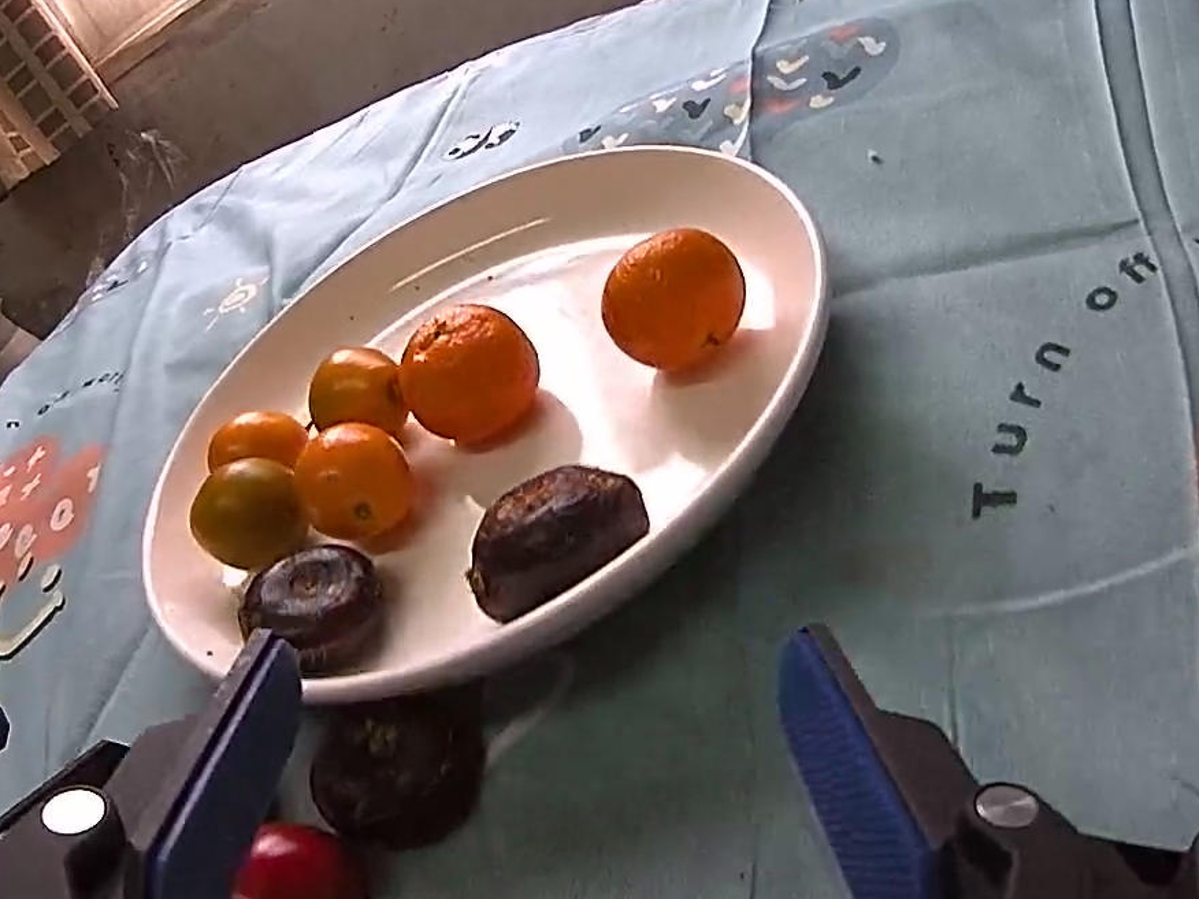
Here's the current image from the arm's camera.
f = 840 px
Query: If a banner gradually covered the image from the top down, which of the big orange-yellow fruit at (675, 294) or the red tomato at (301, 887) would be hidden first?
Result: The big orange-yellow fruit.
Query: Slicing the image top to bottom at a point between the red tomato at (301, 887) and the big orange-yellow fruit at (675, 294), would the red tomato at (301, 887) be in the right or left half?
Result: Left.
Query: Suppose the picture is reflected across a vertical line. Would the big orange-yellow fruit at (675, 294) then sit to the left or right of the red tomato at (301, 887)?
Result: Left.
